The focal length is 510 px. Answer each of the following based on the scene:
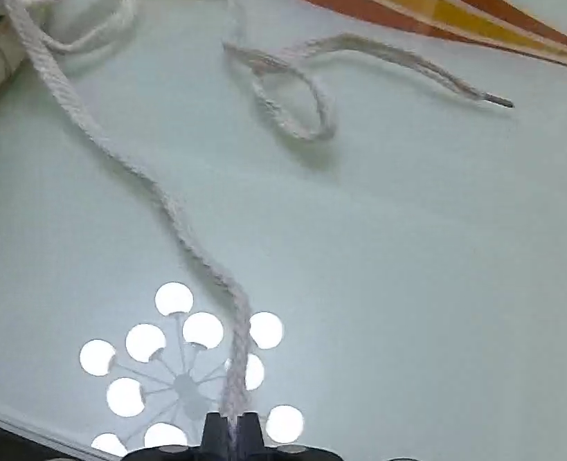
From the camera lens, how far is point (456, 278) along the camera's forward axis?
0.254 metres

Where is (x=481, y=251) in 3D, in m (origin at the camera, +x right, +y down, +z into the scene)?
(0.104, 0.009, 0.262)

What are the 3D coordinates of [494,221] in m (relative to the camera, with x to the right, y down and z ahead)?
(0.116, -0.008, 0.273)

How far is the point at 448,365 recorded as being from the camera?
9.10 inches

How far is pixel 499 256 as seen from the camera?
26.2cm

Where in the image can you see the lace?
[173, 213]

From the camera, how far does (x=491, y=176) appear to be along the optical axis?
0.287 m

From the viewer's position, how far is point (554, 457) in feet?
0.695

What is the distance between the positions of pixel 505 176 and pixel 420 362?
129 millimetres

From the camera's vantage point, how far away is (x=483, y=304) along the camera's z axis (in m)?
0.248

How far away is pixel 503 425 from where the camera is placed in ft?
0.716

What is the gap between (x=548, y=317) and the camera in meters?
0.247
